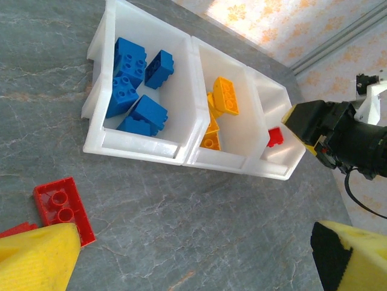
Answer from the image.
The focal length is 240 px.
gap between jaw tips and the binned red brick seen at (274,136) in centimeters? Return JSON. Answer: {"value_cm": 37.6}
